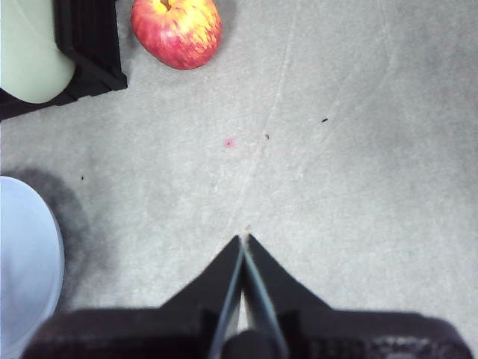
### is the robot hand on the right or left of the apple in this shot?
right

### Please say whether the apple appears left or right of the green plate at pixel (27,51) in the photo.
right

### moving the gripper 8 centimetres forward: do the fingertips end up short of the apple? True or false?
true

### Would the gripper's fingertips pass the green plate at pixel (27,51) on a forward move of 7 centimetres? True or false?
false

